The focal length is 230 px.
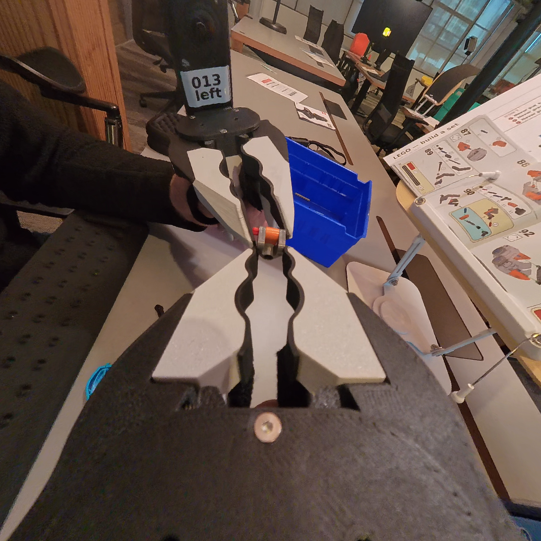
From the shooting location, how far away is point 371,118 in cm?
249.4

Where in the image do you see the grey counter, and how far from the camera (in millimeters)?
[181,278], 330 millimeters

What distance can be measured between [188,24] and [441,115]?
10.842ft

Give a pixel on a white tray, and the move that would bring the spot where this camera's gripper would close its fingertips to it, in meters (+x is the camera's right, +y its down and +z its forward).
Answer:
(366, 281), offset (0.187, 0.036, 0.292)

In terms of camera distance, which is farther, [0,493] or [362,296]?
[362,296]

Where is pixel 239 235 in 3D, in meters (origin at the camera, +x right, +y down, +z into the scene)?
(-0.019, -0.021, 0.137)

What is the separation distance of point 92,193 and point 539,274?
522 mm

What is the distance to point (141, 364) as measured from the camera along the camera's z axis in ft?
0.216

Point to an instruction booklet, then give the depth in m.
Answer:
(483, 204), 0.275 m

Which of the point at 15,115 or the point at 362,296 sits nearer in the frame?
the point at 15,115

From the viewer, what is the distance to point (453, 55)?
16.259 feet

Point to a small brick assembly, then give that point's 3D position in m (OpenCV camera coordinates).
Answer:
(270,237), at (0.000, -0.020, 0.137)

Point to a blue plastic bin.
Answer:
[328,204]

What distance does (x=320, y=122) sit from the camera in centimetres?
100.4

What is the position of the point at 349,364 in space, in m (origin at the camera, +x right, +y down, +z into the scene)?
(0.023, 0.028, 0.067)

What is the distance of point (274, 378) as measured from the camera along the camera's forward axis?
287 millimetres

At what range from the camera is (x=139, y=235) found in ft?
1.109

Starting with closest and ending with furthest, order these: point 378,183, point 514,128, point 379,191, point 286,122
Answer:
point 514,128, point 379,191, point 378,183, point 286,122

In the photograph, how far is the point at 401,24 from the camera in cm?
420.6

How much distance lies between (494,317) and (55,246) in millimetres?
507

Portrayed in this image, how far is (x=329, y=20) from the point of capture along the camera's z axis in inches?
192.70

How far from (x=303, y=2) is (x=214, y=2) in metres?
7.055
